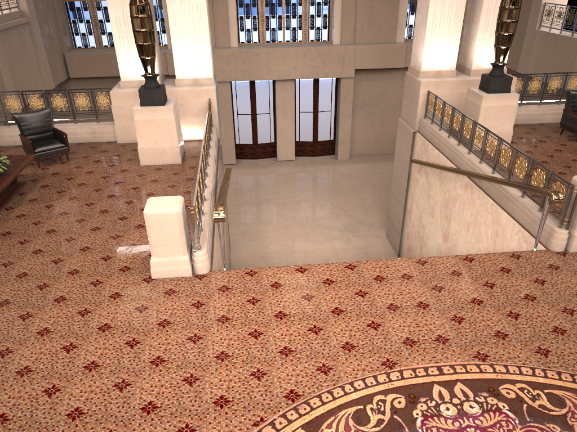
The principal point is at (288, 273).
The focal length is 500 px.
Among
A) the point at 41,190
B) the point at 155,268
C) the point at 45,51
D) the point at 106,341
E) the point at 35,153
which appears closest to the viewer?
the point at 106,341

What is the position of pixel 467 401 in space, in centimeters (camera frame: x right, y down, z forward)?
(142, 103, 394)

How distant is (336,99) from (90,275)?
13180 millimetres

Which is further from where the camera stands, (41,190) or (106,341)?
(41,190)

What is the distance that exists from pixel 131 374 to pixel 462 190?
20.1ft

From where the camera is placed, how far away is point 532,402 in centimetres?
393

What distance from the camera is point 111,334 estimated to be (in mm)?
4697

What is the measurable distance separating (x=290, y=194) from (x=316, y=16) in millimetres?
5868

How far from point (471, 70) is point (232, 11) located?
27.1 feet

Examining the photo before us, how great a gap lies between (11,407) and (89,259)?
2307mm

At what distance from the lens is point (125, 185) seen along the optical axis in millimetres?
7828

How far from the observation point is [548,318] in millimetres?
4825

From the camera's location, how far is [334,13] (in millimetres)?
15174

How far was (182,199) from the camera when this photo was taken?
17.7 feet

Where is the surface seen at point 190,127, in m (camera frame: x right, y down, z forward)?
(-1.90, -2.82, 9.61)

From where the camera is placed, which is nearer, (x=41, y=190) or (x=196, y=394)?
(x=196, y=394)

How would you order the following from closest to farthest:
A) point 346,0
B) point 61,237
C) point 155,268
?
1. point 155,268
2. point 61,237
3. point 346,0

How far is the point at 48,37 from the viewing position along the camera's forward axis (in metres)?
13.8

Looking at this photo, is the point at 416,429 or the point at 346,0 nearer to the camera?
the point at 416,429

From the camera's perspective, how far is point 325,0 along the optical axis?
15.5 meters

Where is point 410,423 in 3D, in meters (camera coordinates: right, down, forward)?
(0.93, 1.14, 3.77)

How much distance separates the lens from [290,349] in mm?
4490

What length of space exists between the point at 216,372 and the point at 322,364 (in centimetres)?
91
